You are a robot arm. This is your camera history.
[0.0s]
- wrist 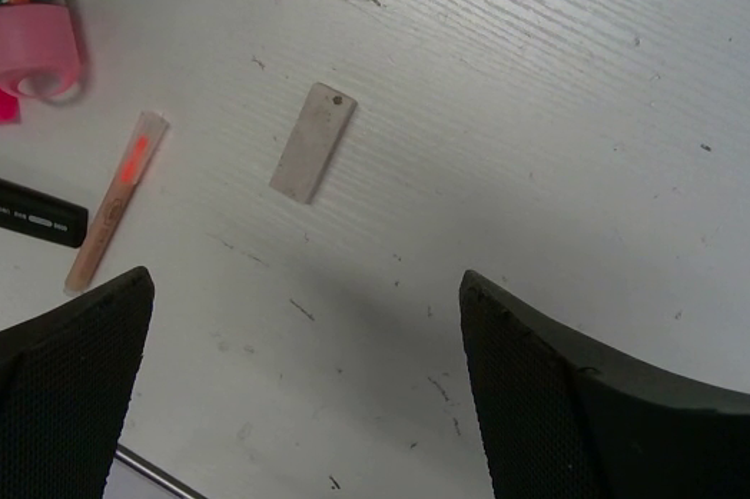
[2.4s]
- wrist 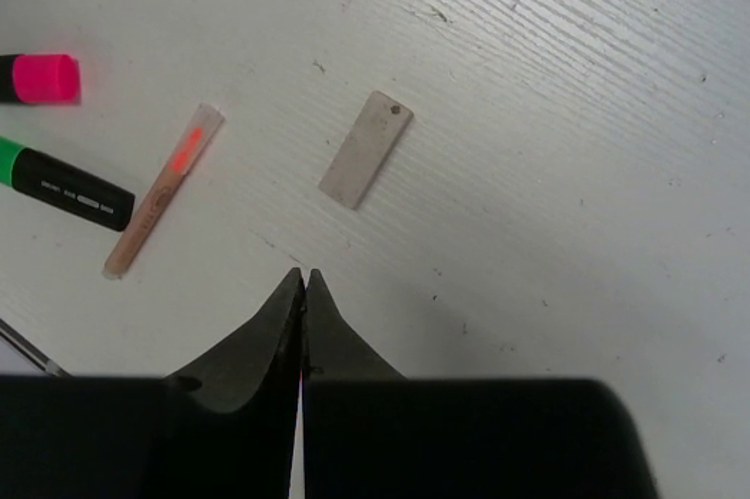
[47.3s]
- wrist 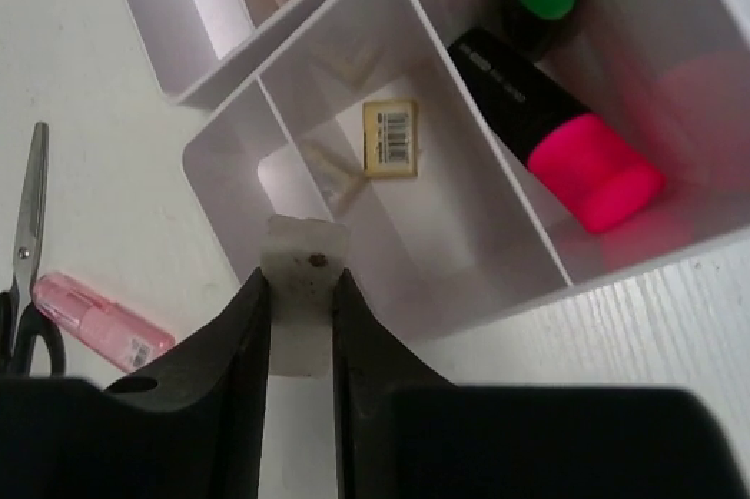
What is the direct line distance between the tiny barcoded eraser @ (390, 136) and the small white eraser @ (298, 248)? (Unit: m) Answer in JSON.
{"value_m": 0.12}
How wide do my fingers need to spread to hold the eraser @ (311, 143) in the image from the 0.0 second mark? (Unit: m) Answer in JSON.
{"value_m": 0.02}
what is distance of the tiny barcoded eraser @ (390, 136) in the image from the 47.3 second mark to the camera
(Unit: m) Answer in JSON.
{"value_m": 0.24}
